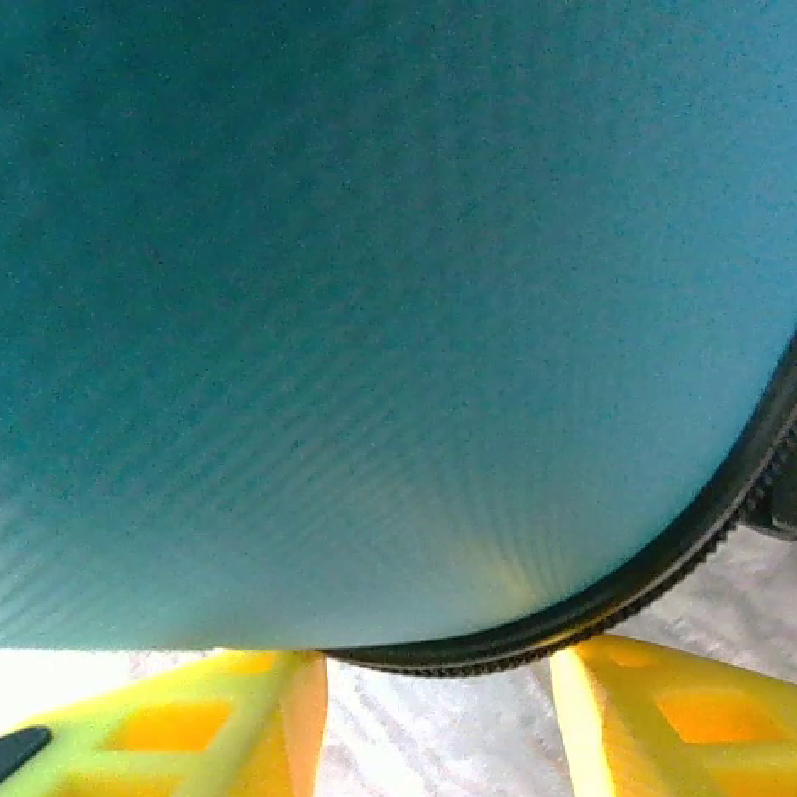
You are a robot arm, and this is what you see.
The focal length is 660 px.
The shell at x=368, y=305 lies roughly 6.6 cm from the fingertips.
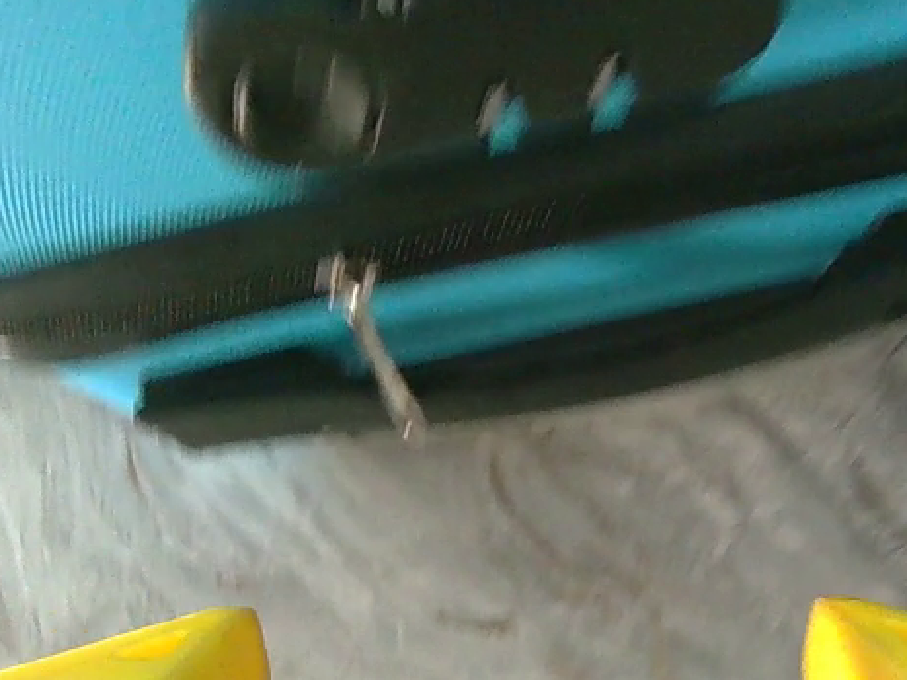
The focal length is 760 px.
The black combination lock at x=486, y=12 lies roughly 8.0 cm from the fingertips.
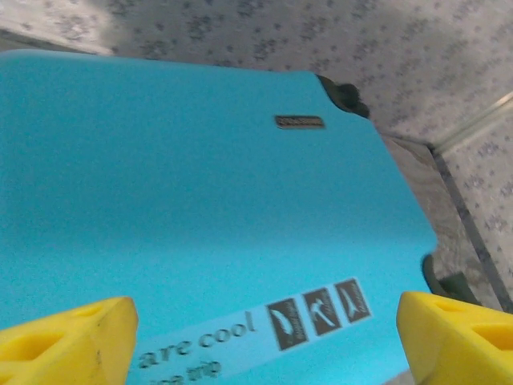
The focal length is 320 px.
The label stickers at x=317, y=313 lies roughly 12.5 cm from the fingertips.
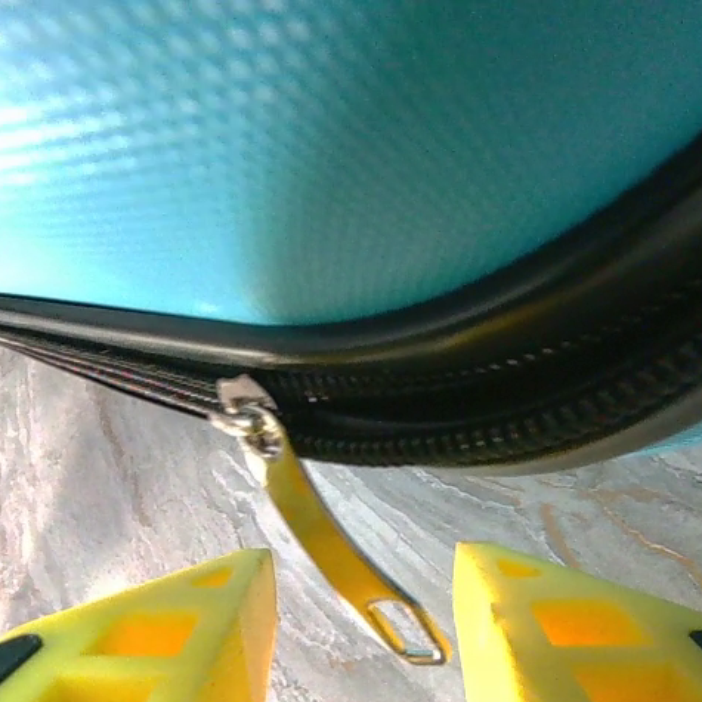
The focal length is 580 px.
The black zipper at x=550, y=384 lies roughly 4.9 cm from the fingertips.
